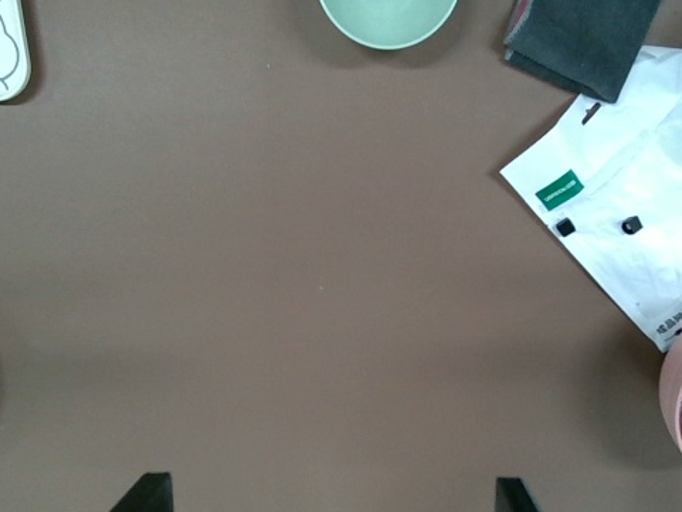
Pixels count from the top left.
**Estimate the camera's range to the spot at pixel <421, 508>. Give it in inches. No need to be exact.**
23 in or so.

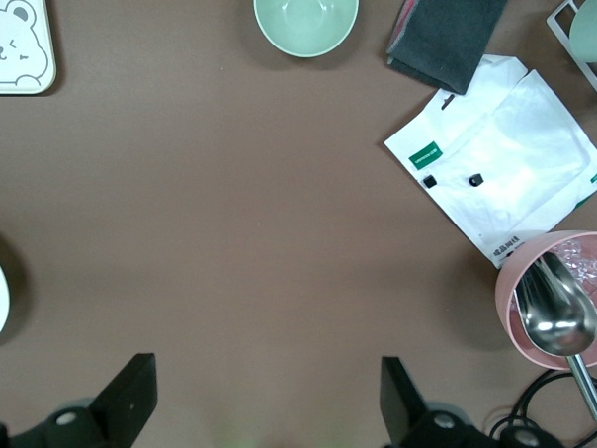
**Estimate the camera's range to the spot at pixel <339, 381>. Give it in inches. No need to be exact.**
24 in or so.

